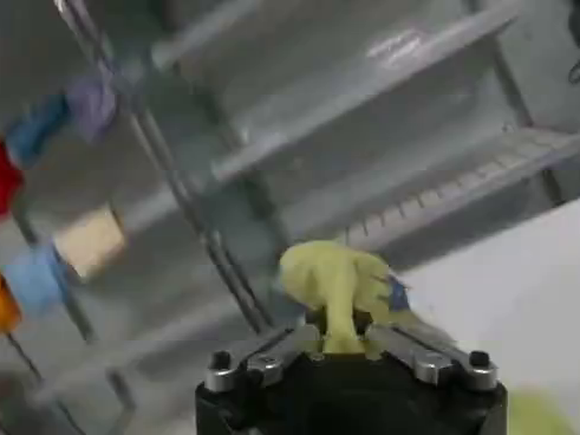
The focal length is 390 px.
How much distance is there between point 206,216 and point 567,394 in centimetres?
82.7

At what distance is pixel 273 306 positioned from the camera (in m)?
1.10

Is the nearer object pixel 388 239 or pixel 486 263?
pixel 486 263

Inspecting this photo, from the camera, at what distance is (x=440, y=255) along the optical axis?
138.0 centimetres

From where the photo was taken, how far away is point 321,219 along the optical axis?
1448mm

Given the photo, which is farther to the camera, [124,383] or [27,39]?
[124,383]

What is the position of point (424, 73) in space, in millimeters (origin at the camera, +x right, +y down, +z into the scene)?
(451, -479, 1279)

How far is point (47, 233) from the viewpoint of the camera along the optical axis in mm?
1658

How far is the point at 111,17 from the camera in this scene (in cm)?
102.3

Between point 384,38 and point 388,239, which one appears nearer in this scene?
point 388,239

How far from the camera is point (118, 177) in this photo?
1.54 metres

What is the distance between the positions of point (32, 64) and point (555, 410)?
1.76 meters

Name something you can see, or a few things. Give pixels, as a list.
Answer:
- T-shirt [331, 283]

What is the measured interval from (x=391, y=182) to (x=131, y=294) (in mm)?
1129

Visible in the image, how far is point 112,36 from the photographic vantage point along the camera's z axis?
38.41 inches

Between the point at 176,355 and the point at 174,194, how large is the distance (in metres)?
0.90

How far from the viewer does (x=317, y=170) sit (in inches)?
55.57

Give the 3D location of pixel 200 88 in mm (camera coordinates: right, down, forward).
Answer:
(-307, -446, 1374)
